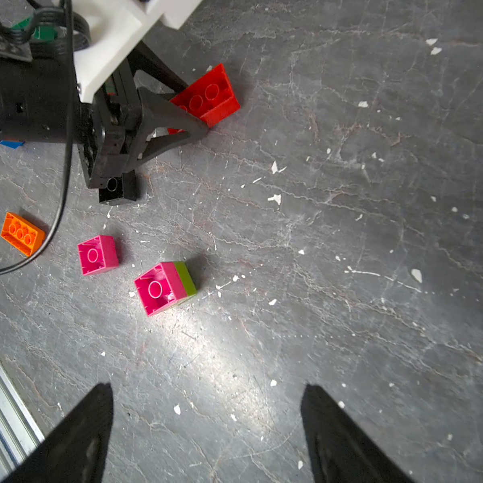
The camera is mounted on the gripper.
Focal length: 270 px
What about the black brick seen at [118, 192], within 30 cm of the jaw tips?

yes

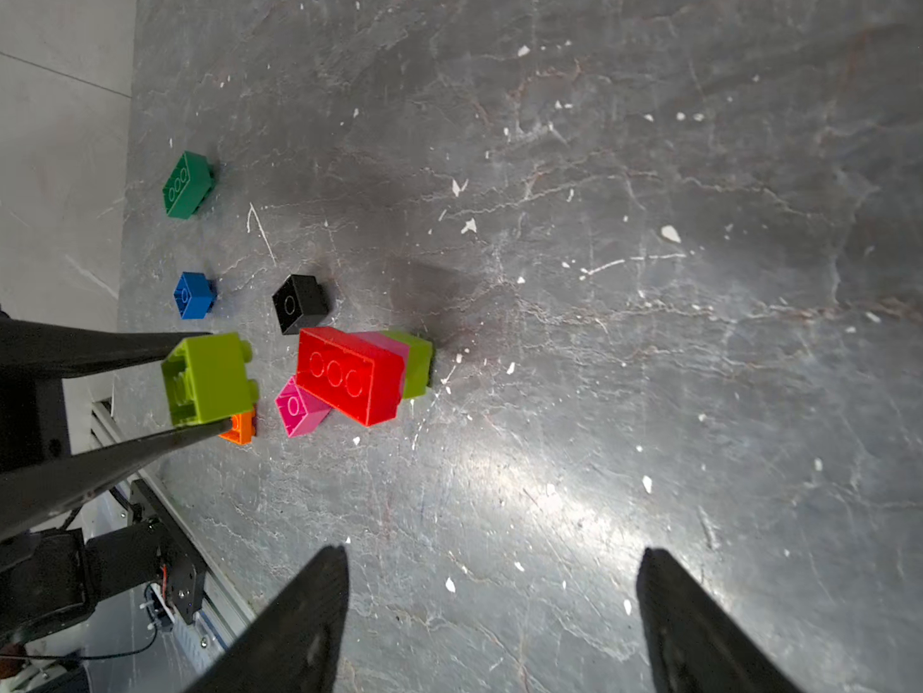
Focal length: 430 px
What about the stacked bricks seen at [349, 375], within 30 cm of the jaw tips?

yes

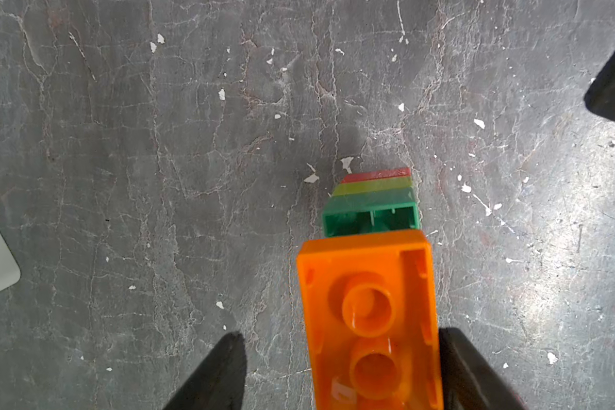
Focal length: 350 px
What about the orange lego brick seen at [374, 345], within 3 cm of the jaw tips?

yes

